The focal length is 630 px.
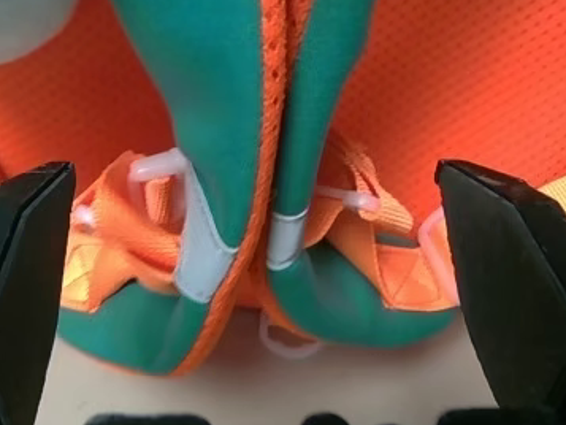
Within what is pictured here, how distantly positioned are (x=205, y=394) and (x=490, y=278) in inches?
6.00

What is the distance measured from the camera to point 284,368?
0.24 metres

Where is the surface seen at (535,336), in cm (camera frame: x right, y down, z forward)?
(3.4, 1.6, 9.1)

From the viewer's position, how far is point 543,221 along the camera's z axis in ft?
0.32

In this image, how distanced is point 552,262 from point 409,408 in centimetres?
15.5

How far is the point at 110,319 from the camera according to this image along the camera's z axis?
165mm

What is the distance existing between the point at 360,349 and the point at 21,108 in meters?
0.15

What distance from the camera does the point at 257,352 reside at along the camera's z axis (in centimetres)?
24.3

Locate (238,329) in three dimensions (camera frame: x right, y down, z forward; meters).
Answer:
(-0.018, 0.045, 0.248)

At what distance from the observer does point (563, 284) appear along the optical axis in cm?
8.6

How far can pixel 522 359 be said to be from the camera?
94 mm

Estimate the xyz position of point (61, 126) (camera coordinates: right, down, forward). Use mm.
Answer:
(-66, -26, 180)

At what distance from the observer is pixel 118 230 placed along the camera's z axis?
139mm

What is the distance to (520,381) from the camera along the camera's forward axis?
0.10 metres

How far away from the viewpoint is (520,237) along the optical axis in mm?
97
